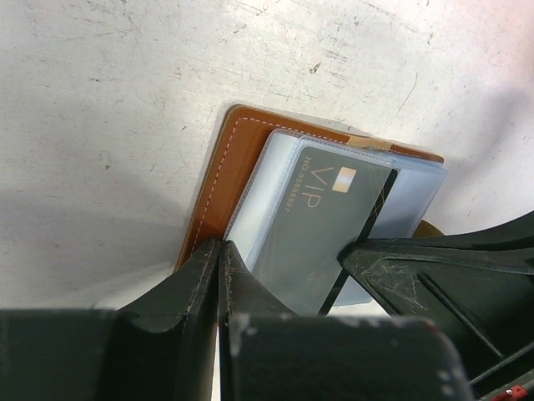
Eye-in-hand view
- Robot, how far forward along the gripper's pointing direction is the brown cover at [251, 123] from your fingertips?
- 23 millimetres
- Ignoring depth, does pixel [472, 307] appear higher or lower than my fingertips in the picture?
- lower
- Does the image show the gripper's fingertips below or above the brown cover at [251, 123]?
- below
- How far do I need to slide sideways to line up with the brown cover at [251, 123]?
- 12 millimetres to the right
